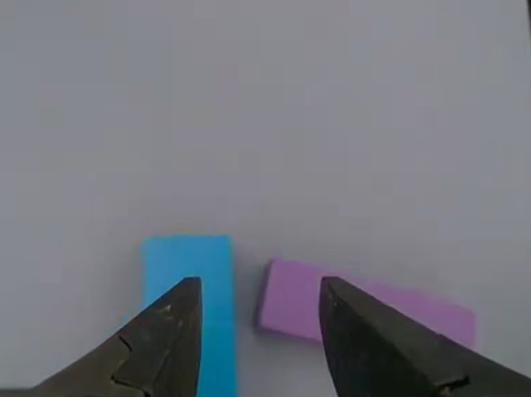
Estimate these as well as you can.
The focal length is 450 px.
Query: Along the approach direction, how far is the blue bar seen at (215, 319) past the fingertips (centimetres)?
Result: Something like 2.3 centimetres.
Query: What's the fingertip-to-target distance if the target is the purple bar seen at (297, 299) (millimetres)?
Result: 37 millimetres.
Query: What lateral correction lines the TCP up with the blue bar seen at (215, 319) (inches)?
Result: 0.5 inches to the left or so.
